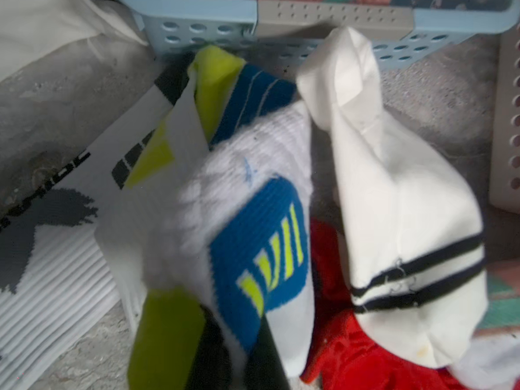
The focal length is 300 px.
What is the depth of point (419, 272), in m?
0.139
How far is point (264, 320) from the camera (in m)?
0.083
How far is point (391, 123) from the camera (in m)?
0.141
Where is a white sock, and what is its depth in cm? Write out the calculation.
Location: (413, 224)
Opposite edges: (358, 32), (444, 365)
Size in pixels = sqrt((444 - 358)**2 + (365 - 32)**2) = 344 px
Real size ~ 15.3 cm
Distance from the camera = focal length * real size / size in pixels = 300 * 15.3 / 344 = 13.3 cm
